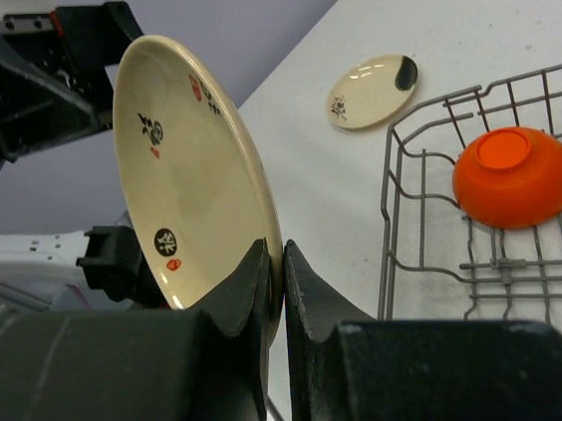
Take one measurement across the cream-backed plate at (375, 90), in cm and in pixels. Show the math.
Real size ≈ 14.9 cm
Opposite edges: (328, 114), (417, 69)
Apparent size = sqrt((417 - 328)^2 + (114 - 69)^2) = 100 px
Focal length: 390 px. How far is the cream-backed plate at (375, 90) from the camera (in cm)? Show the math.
Distance = focal length * real size / apparent size = 390 * 14.9 / 100 = 58.1 cm
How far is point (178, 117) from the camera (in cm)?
18.6
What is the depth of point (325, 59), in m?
0.75
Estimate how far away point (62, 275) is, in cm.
51.7
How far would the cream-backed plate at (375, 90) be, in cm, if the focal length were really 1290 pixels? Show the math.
Distance = focal length * real size / apparent size = 1290 * 14.9 / 100 = 192.2 cm
